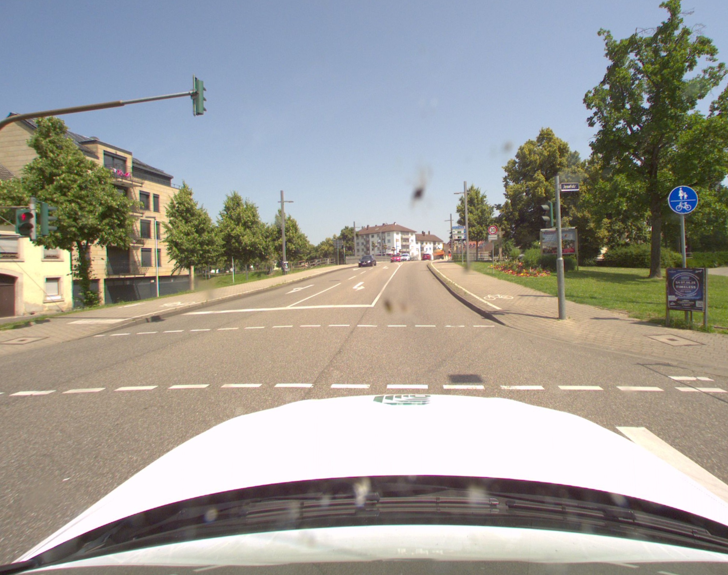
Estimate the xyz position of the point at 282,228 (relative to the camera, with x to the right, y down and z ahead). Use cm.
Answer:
(-876, -654, 3953)

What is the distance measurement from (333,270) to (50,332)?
27277mm

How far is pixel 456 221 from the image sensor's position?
4479 cm

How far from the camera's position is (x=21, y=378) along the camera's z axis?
6.24 metres

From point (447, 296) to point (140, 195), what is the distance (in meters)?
33.3

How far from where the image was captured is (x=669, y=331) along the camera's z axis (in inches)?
265

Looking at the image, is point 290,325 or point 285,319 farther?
point 285,319

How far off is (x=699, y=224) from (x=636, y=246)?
18.1m

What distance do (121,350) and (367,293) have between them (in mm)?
9798

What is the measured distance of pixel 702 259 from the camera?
1441 inches

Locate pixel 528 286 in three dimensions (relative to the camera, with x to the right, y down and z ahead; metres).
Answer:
(7.02, -0.02, 14.38)

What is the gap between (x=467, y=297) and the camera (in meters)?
13.0

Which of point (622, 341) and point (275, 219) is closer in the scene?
point (622, 341)

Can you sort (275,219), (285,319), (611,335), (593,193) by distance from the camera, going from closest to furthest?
1. (611,335)
2. (285,319)
3. (593,193)
4. (275,219)

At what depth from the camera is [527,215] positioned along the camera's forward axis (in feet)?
128

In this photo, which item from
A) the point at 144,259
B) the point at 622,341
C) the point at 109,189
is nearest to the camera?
the point at 622,341

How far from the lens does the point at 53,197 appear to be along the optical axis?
684 inches

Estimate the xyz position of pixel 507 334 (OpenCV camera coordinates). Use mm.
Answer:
(3089, 979, 7354)

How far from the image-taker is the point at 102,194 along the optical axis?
1806 cm

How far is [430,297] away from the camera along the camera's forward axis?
1422 centimetres

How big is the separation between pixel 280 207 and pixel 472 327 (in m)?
27.2

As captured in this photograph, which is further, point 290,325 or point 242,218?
point 242,218

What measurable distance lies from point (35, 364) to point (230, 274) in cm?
6278
